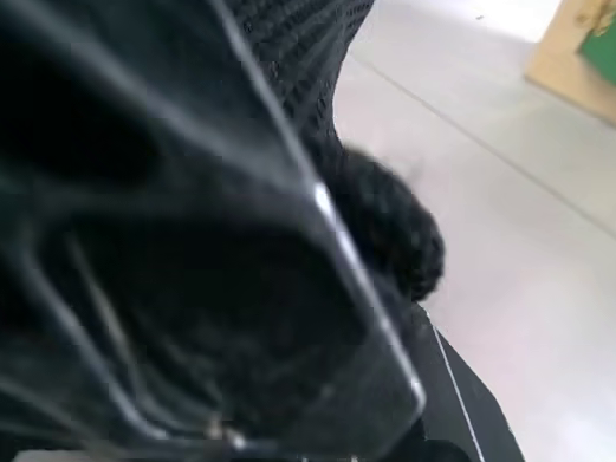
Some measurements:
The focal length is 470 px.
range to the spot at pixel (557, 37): 12.1 inches.
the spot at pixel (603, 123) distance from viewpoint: 11.9 inches.
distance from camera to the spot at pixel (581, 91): 12.0 inches.
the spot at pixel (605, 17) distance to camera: 10.9 inches.
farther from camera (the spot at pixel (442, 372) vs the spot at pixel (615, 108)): The spot at pixel (615, 108).
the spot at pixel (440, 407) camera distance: 2.5 inches.
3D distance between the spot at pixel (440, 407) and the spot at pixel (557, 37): 12.5 inches.
